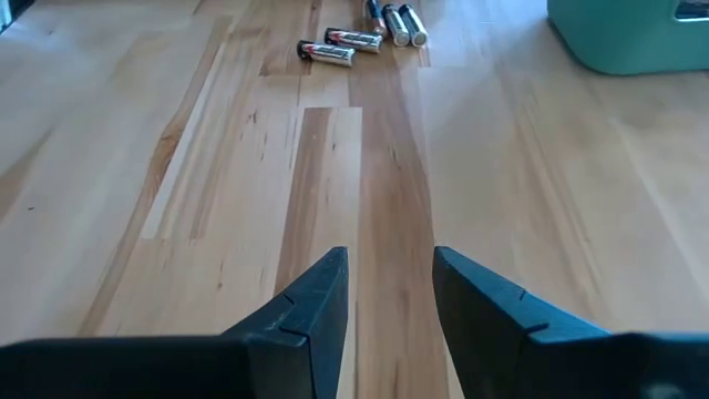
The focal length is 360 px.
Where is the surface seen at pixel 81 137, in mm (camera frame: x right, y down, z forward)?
(-207, -45, 263)

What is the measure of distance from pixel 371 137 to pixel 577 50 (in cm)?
18.7

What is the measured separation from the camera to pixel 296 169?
23.9cm

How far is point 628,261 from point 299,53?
0.277 m

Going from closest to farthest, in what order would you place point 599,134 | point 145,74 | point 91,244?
point 91,244 → point 599,134 → point 145,74

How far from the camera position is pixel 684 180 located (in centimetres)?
22.3

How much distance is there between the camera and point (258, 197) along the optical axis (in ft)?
0.744

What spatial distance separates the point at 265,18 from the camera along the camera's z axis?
348 mm

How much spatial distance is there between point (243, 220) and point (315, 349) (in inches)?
6.65

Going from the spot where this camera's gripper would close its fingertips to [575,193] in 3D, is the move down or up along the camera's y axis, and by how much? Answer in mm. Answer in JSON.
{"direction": "up", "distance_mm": 22}

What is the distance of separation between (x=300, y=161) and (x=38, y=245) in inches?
6.45

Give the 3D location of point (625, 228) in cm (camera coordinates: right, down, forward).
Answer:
(15.2, 1.7, 20.5)

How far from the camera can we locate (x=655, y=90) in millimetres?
269

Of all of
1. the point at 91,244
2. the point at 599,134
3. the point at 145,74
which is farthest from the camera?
the point at 145,74

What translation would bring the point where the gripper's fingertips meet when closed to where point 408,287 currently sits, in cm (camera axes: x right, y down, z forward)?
(1.4, 2.8, 8.1)

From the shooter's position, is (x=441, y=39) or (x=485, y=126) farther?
(x=441, y=39)

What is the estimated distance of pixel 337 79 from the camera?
29.0 centimetres

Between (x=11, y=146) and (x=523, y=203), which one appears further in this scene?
(x=11, y=146)

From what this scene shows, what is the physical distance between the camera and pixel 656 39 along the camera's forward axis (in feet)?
0.797

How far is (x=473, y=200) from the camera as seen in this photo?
0.722 ft

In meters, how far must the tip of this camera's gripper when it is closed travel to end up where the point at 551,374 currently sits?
0.060

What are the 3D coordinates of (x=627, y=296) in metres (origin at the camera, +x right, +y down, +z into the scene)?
(0.137, 0.050, 0.183)

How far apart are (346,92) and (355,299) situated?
165 mm

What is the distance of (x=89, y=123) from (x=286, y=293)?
0.286 m

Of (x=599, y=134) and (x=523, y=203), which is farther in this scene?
(x=599, y=134)

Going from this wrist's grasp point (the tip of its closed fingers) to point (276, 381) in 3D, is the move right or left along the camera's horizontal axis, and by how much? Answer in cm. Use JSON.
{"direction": "left", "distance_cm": 2.1}

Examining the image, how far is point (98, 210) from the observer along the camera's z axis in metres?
0.226
